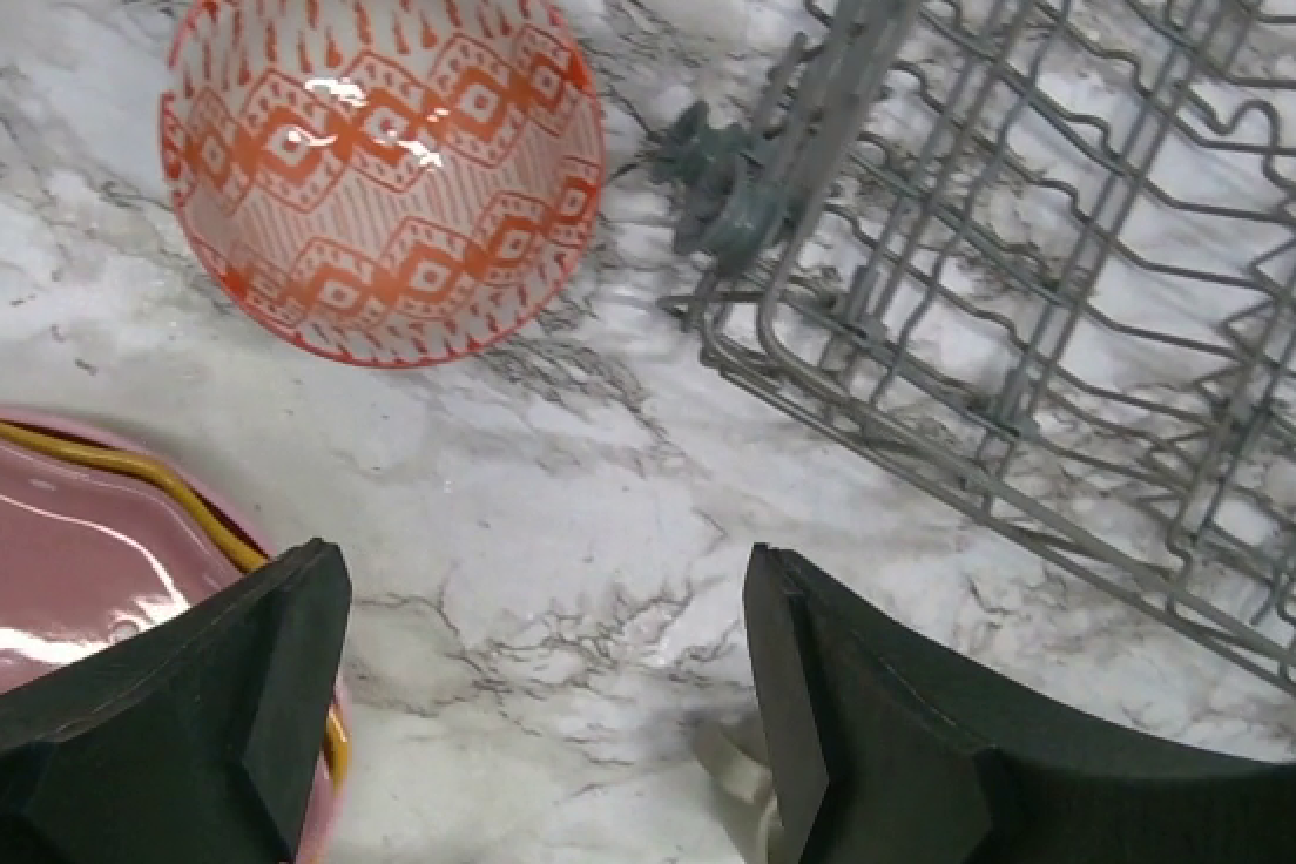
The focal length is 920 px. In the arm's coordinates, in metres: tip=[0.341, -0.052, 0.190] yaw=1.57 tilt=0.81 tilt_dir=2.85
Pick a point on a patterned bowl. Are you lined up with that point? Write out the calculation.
Patterned bowl: at (381, 123)
Spot straight below the gripper: (416, 457)
Offset right in the picture ≈ -0.011 m
Offset up in the picture ≈ 0.108 m
Picture right, in the arm's axes = (cos(yaw), sin(yaw)) = (cos(1.57), sin(1.57)) = (0.001, 1.000)
Picture up, in the arm's axes = (-sin(yaw), cos(yaw)) = (-1.000, 0.001)
Move = offset right × picture right + offset up × picture up = -0.011 × (0.001, 1.000) + 0.108 × (-1.000, 0.001) = (-0.108, -0.011) m
Goal = tip + move = (0.341, -0.052) + (-0.108, -0.011) = (0.233, -0.063) m
Length of the move = √((-0.108)² + (-0.011)²) = 0.109 m
Lined up (within 0.02 m)? 0.109 ≥ 0.02, so no
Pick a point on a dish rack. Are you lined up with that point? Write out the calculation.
Dish rack: at (1008, 228)
Spot straight below the gripper: (416, 457)
Offset right in the picture ≈ 0.238 m
Offset up in the picture ≈ 0.086 m
Picture right, in the arm's axes = (cos(yaw), sin(yaw)) = (cos(1.57), sin(1.57)) = (0.001, 1.000)
Picture up, in the arm's axes = (-sin(yaw), cos(yaw)) = (-1.000, 0.001)
Move = offset right × picture right + offset up × picture up = 0.238 × (0.001, 1.000) + 0.086 × (-1.000, 0.001) = (-0.086, 0.238) m
Goal = tip + move = (0.341, -0.052) + (-0.086, 0.238) = (0.255, 0.186) m
Length of the move = √((-0.086)² + 0.238²) = 0.253 m
Lined up (within 0.02 m)? 0.253 ≥ 0.02, so no
